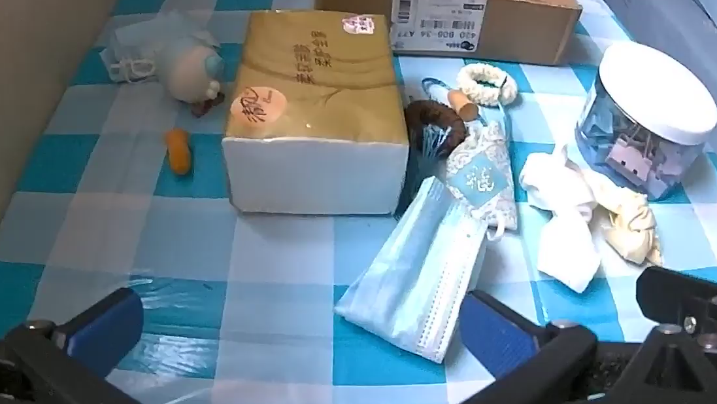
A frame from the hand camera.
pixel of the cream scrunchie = (487, 82)
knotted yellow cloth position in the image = (631, 226)
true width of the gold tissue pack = 93 mm
